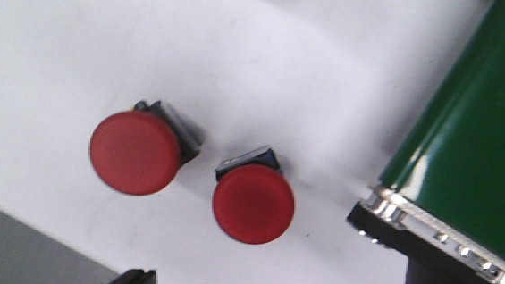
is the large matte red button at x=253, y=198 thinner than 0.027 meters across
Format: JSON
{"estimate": false}
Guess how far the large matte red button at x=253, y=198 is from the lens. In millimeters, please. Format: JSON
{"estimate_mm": 198}
